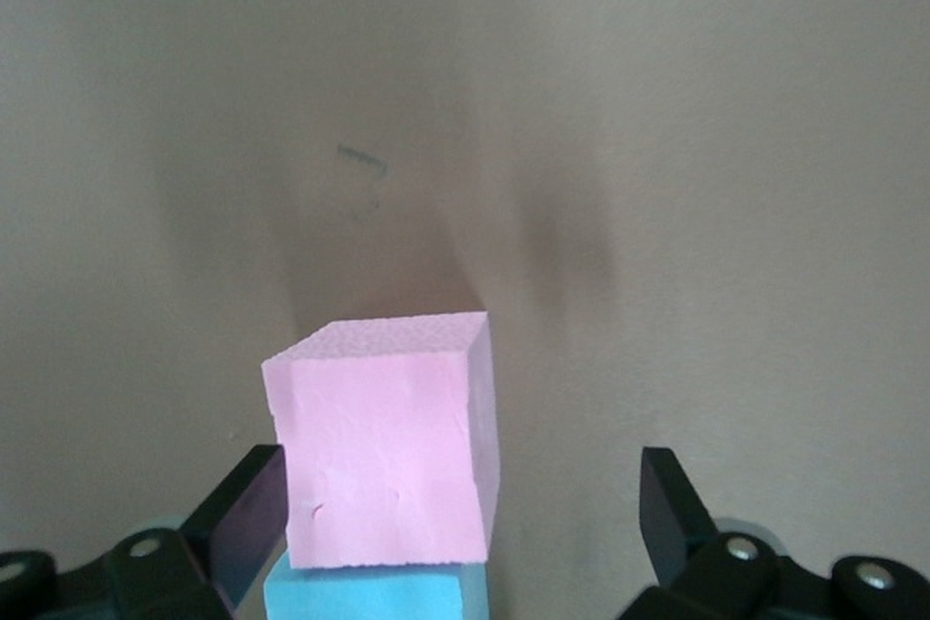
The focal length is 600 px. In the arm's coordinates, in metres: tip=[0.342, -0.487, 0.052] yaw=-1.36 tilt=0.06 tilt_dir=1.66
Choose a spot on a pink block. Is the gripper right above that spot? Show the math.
Pink block: at (390, 442)
Spot straight below the gripper: (465, 475)
Error right in the picture ≈ -0.021 m
Error up in the picture ≈ 0.011 m
Picture right, in the arm's axes = (cos(yaw), sin(yaw)) = (cos(-1.36), sin(-1.36)) = (0.209, -0.978)
Picture up, in the arm's axes = (-sin(yaw), cos(yaw)) = (0.978, 0.209)
Move = error right * picture right + error up * picture up = -0.021 * (0.209, -0.978) + 0.011 * (0.978, 0.209) = (0.006, 0.023) m
New position = tip + move = (0.342, -0.487) + (0.006, 0.023) = (0.348, -0.464) m
Distance to move = sqrt(0.006^2 + 0.023^2) = 0.024 m
Lined up (within 0.02 m)? 0.024 >= 0.02, so no
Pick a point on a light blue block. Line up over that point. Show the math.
Light blue block: at (365, 597)
Spot straight below the gripper: (465, 475)
Error right in the picture ≈ -0.031 m
Error up in the picture ≈ -0.038 m
Picture right, in the arm's axes = (cos(yaw), sin(yaw)) = (cos(-1.36), sin(-1.36)) = (0.209, -0.978)
Picture up, in the arm's axes = (-sin(yaw), cos(yaw)) = (0.978, 0.209)
Move = error right * picture right + error up * picture up = -0.031 * (0.209, -0.978) + (-0.038) * (0.978, 0.209) = (-0.044, 0.022) m
New position = tip + move = (0.342, -0.487) + (-0.044, 0.022) = (0.298, -0.465) m
Distance to move = sqrt((-0.044)^2 + 0.022^2) = 0.049 m
Lined up before the move (within 0.02 m)? 0.049 >= 0.02, so no
